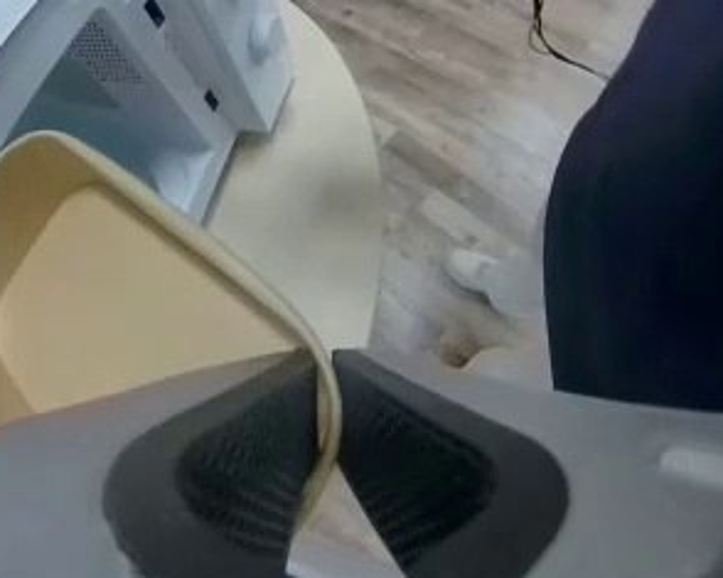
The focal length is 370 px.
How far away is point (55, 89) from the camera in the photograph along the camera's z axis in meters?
0.255

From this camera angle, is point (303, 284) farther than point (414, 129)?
No

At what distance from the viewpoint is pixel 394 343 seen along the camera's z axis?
106.1 centimetres

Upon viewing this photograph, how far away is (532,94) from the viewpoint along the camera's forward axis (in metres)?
1.156

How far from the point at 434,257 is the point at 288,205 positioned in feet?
2.587

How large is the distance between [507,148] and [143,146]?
3.682 ft

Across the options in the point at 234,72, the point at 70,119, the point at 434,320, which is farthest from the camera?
the point at 434,320

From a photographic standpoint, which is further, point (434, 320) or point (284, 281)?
point (434, 320)

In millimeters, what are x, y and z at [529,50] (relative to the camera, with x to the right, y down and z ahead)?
(688, -875, 1184)

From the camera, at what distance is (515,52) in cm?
118.4

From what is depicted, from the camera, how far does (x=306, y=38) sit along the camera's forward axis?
15.44 inches

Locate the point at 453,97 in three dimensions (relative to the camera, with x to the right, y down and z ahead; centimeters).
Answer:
(33.9, -65.0, 116.4)

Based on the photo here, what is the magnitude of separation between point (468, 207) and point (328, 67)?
0.812 meters

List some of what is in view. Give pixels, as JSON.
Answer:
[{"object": "container", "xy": [89, 313]}]

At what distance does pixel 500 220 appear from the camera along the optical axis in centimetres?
110.1

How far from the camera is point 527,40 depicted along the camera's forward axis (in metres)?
1.191

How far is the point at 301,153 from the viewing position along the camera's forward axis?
1.194 feet

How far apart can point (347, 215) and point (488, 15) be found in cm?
144.7
